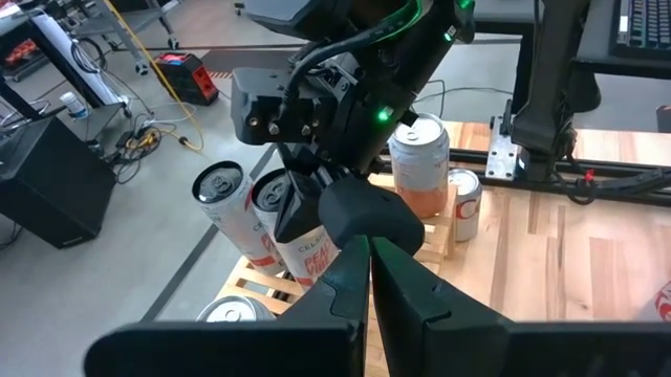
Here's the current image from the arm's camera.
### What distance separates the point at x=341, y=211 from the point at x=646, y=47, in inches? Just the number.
32

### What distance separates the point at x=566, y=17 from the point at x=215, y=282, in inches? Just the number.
66

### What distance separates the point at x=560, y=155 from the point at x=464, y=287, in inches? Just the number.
11

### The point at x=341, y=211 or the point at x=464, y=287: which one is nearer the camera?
point at x=341, y=211

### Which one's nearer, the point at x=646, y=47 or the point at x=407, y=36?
point at x=407, y=36

